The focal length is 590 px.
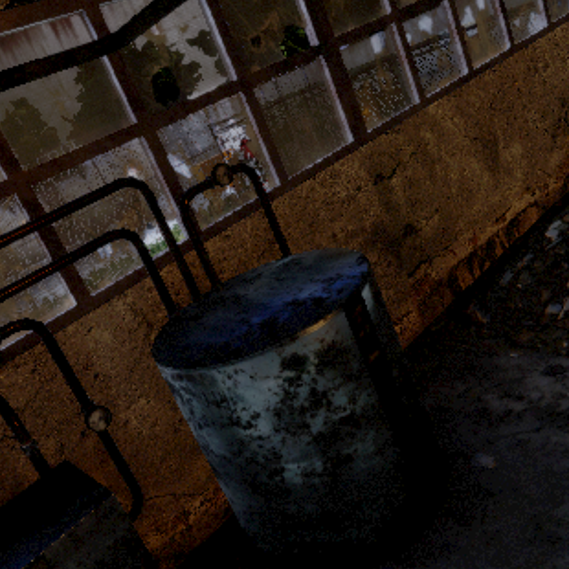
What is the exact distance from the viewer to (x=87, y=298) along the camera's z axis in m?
5.09

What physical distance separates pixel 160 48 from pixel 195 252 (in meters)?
33.9

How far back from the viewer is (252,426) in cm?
434

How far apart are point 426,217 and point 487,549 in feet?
15.1

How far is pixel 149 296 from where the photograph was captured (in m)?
5.44

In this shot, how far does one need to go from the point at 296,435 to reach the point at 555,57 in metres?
8.99

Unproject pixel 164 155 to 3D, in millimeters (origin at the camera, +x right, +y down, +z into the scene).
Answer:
(-1171, -1244, 5571)

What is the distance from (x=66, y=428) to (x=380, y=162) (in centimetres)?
487

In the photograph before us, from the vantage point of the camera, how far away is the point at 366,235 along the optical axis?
7330 mm

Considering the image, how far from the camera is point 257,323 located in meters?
4.55

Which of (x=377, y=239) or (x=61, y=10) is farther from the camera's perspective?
(x=377, y=239)

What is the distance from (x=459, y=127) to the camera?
857 centimetres

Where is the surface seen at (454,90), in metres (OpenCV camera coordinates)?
(2.37, -2.74, 8.49)

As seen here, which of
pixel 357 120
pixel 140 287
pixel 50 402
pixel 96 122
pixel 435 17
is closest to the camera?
pixel 50 402

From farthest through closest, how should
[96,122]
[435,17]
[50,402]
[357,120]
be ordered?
[96,122]
[435,17]
[357,120]
[50,402]

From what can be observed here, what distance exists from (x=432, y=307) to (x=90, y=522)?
5500 mm

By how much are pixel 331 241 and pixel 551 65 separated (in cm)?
606

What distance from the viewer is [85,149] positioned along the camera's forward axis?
16.6 feet

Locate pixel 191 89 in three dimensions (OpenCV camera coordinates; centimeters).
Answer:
(-580, -1202, 3575)

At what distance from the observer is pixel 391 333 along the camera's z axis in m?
4.85

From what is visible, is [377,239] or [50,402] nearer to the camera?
[50,402]

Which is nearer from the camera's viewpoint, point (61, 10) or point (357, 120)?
point (61, 10)

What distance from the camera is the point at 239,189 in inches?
862
